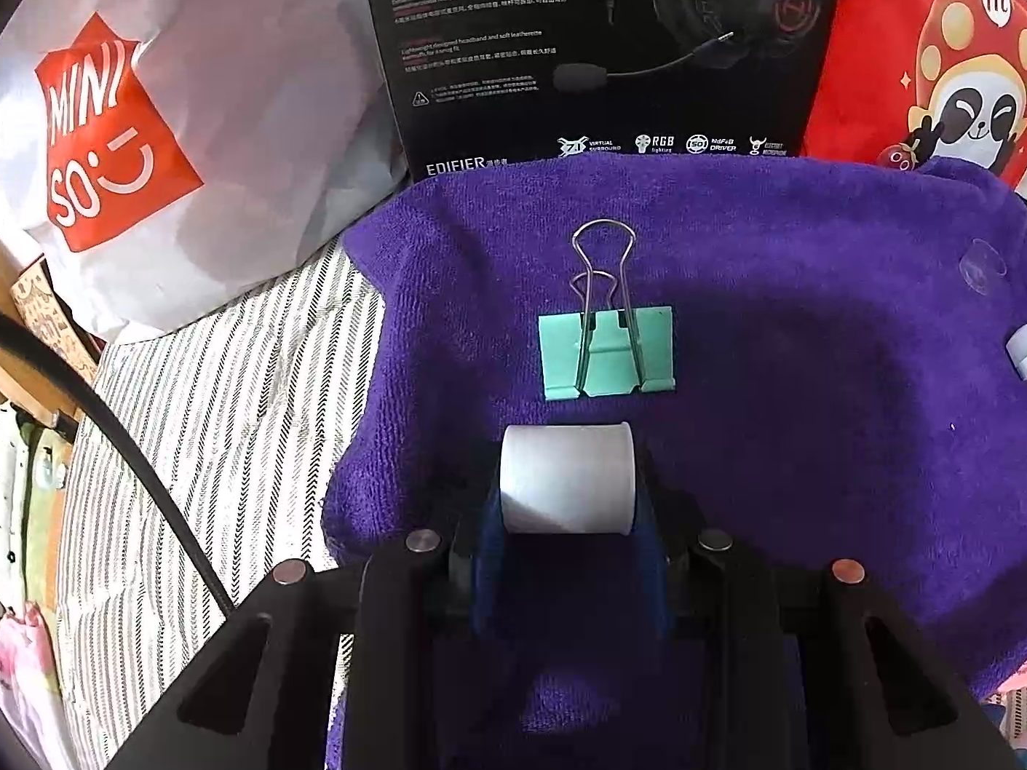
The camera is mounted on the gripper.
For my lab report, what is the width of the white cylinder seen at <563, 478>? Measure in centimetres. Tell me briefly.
Maybe 3.1cm.
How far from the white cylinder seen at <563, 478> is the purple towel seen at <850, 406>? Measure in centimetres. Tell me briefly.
About 10.7cm apart.
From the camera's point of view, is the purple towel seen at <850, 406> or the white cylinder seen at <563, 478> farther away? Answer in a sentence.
The purple towel sits farther back.
